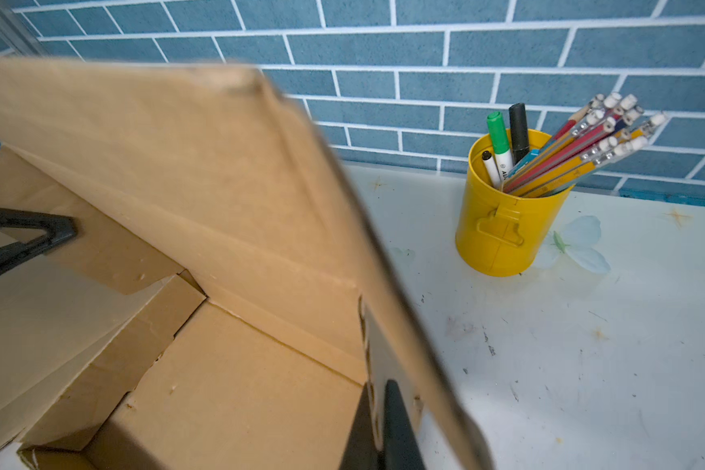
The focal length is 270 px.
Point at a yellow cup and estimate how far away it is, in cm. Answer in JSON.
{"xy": [504, 224], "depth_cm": 25.0}
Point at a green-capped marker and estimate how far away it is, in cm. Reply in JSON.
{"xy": [496, 125], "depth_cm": 26.0}
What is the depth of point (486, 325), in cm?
28.4
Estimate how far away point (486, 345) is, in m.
0.27
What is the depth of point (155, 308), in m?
0.27
